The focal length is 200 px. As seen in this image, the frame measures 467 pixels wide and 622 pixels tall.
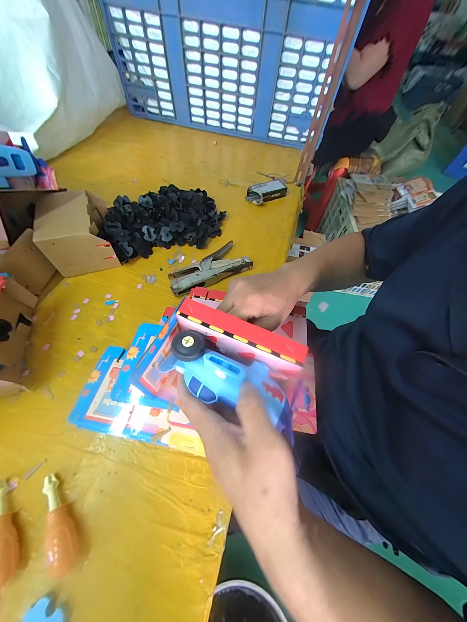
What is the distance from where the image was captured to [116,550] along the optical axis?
0.757 ft

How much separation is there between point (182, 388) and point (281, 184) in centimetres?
65.4

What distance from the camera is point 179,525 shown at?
24.5cm

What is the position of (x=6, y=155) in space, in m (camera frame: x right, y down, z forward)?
(-0.376, -0.258, 0.335)

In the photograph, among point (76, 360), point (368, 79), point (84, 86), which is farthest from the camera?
point (368, 79)

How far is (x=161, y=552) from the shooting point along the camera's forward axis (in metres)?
0.23

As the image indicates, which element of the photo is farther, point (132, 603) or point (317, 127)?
point (317, 127)

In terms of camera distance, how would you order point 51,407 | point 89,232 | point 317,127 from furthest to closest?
point 317,127 → point 89,232 → point 51,407

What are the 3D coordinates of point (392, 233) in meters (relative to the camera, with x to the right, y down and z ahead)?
(0.237, -0.115, 0.301)

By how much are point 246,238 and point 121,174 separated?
0.47 metres

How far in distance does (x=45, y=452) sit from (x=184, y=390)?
229mm

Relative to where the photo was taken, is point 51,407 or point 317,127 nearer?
point 51,407

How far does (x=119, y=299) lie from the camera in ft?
1.31

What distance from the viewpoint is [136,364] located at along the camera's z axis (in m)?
0.28

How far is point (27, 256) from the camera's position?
35.5cm

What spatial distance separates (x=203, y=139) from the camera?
2.697 feet

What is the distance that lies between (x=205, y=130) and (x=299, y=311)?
93.1 cm

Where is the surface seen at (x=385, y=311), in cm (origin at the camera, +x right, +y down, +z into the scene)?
(19.4, 0.1, 25.9)

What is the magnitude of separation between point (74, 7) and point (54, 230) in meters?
0.78

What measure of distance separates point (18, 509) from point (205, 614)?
0.24 m

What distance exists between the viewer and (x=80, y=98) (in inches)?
25.90

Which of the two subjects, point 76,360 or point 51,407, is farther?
point 76,360

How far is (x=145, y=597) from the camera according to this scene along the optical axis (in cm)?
21.5
